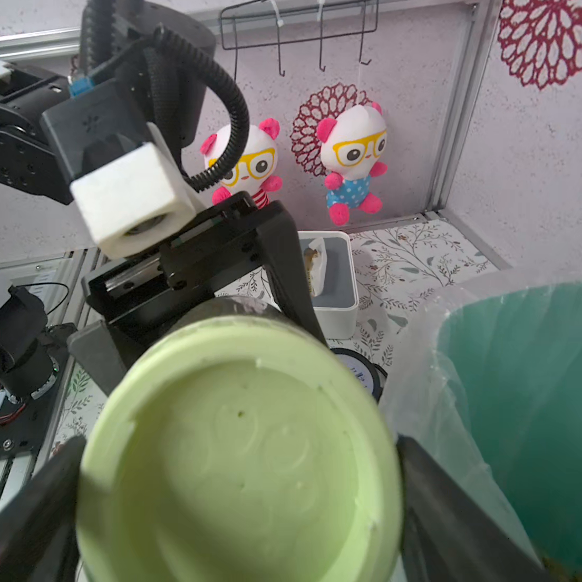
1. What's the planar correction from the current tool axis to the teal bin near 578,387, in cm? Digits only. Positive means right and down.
(+23.0, +9.5)
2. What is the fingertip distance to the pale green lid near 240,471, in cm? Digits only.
1.3
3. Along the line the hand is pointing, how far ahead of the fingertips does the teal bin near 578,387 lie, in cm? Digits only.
12.0
